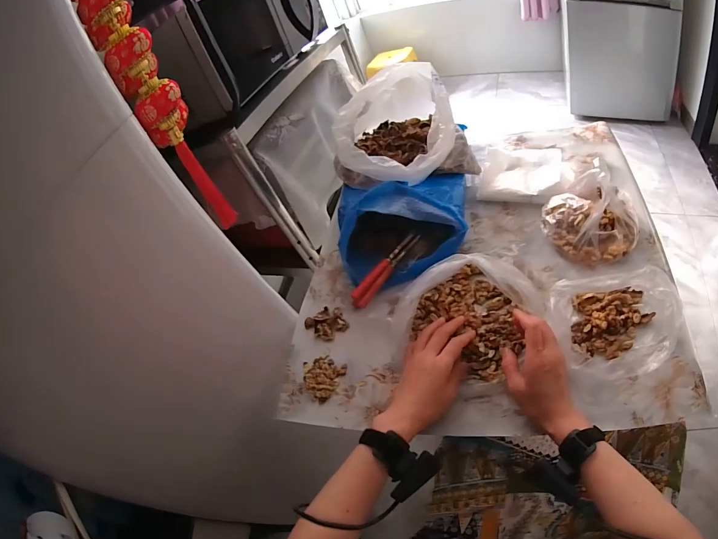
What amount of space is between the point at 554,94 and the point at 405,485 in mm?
2075

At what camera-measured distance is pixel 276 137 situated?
768 millimetres

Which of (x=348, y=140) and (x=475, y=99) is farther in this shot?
(x=475, y=99)

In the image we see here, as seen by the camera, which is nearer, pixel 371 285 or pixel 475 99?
pixel 371 285

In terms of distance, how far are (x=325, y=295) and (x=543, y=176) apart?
0.435 metres

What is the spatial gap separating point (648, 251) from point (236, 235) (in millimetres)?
1225

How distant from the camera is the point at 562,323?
1.318 feet

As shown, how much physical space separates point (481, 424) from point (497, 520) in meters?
0.157

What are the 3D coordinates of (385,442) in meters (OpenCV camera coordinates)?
(0.020, 0.183, 0.370)

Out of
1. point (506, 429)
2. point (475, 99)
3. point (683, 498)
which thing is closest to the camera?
point (506, 429)

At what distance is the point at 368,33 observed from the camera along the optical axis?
204.4 cm

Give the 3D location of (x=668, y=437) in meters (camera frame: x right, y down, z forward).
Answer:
(0.426, 0.248, 0.358)

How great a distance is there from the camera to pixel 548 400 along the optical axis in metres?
0.358

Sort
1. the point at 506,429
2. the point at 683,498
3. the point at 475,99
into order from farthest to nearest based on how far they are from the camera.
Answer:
the point at 475,99 > the point at 683,498 > the point at 506,429

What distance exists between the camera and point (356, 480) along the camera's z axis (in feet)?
1.130

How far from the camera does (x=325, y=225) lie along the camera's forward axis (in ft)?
2.923

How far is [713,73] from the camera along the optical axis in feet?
2.840

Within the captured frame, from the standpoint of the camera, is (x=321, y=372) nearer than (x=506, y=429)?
No

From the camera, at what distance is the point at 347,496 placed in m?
0.339

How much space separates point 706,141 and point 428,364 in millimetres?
1782

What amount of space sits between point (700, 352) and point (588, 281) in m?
0.806

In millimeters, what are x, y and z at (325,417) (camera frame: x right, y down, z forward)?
(-57, 211, 515)

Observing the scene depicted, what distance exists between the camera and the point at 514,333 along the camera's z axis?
18.65 inches
